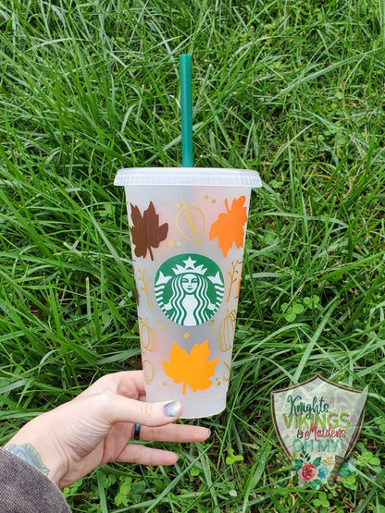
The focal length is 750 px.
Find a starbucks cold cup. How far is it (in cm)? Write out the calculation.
Location: (188, 276)
Endpoints: (186, 167), (188, 417)
Size in the image = √((188 − 186)² + (417 − 167)²) = 250 px
Physical size ≈ 17.7 cm
Depth = focal length × physical size / size in the image = 750 × 17.7 / 250 = 53.1 cm
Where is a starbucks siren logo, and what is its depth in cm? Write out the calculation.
Location: (189, 288)
Endpoints: (187, 254), (192, 325)
Size in the image = √((192 − 187)² + (325 − 254)²) = 71 px
Physical size ≈ 5.0 cm
Depth = focal length × physical size / size in the image = 750 × 5.0 / 71 = 52.8 cm
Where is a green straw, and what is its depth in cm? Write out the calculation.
Location: (186, 110)
Endpoints: (185, 54), (187, 166)
Size in the image = √((187 − 185)² + (166 − 54)²) = 112 px
Physical size ≈ 8.1 cm
Depth = focal length × physical size / size in the image = 750 × 8.1 / 112 = 54.2 cm
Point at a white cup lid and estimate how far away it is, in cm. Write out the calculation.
Location: (188, 177)
Endpoints: (116, 177), (260, 178)
Size in the image = √((260 − 116)² + (178 − 177)²) = 144 px
Physical size ≈ 9.9 cm
Depth = focal length × physical size / size in the image = 750 × 9.9 / 144 = 51.6 cm
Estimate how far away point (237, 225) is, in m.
0.540
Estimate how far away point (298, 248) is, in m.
0.724
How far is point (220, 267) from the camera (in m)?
0.535
